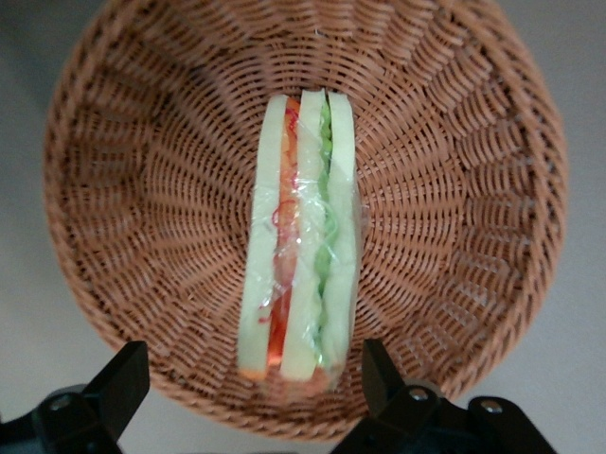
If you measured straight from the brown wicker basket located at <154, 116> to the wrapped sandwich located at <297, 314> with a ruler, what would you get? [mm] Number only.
167
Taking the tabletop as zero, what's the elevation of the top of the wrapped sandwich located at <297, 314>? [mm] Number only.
126
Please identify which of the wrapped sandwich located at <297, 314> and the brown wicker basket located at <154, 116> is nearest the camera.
wrapped sandwich
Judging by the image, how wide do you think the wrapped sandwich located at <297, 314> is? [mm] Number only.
51
